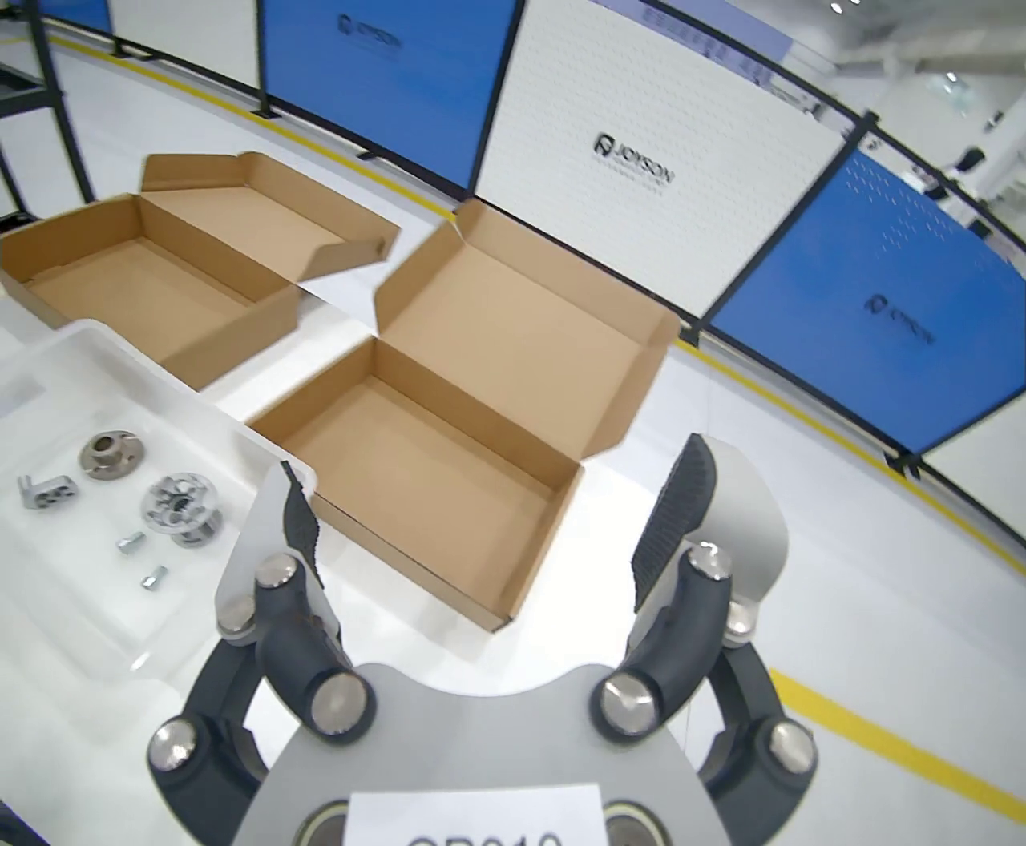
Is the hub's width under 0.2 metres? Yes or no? Yes.
